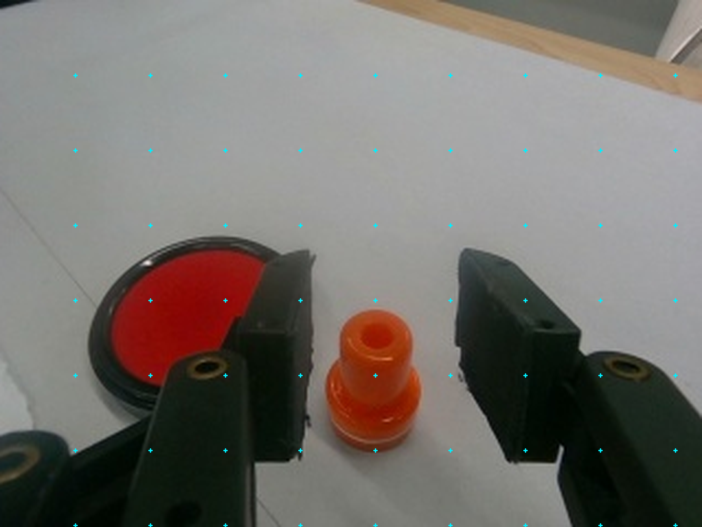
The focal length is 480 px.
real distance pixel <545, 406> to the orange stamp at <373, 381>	45mm
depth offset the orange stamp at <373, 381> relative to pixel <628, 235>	-78mm
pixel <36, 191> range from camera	215mm
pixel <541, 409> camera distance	75mm
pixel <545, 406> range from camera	74mm
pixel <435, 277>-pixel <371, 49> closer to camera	pixel <435, 277>
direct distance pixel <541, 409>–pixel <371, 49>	298mm
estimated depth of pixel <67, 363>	152mm
